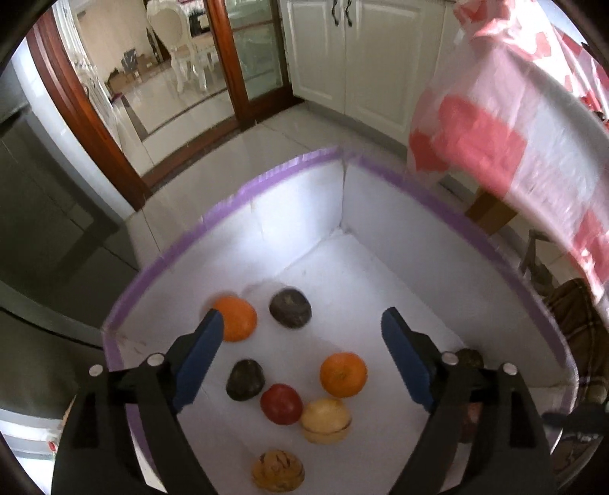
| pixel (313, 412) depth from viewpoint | 15.4 cm |
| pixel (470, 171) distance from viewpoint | 9.0 cm |
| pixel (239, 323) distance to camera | 19.5 cm |
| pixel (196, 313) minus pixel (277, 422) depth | 3.8 cm |
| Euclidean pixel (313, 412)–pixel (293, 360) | 5.9 cm |
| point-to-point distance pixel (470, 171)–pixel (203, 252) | 17.9 cm |
